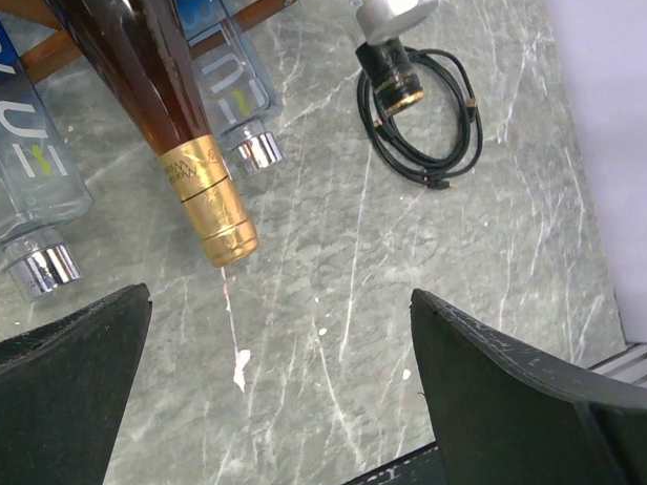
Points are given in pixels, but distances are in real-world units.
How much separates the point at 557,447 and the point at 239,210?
0.600 feet

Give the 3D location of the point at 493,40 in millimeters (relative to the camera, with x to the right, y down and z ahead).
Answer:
(232, -278, 634)

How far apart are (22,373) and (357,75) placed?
1.526 feet

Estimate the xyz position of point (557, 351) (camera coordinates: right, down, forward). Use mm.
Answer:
(299, 140, 596)

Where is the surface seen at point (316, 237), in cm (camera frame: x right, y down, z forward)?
(-0.7, -0.4, 42.6)

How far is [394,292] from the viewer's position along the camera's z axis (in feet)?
1.526

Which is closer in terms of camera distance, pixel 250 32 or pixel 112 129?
pixel 112 129

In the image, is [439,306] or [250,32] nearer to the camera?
[439,306]

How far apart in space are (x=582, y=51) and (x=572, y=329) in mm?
446

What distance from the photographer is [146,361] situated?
327 mm

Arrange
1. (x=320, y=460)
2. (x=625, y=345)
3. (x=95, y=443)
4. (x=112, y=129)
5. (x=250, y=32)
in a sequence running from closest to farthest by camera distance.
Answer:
(x=95, y=443) → (x=112, y=129) → (x=320, y=460) → (x=250, y=32) → (x=625, y=345)

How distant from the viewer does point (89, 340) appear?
10.3 centimetres

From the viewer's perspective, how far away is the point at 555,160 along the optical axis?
668mm

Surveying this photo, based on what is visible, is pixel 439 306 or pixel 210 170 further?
pixel 210 170

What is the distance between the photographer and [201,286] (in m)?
0.358

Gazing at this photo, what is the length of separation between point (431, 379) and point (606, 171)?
2.424 feet

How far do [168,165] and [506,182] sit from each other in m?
0.492

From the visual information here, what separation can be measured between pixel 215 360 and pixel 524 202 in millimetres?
456

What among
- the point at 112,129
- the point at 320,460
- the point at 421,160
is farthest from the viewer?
the point at 421,160

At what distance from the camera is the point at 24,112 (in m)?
0.235

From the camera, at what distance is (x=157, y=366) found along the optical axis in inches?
12.99

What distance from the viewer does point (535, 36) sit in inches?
27.42

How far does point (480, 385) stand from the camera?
0.095 meters
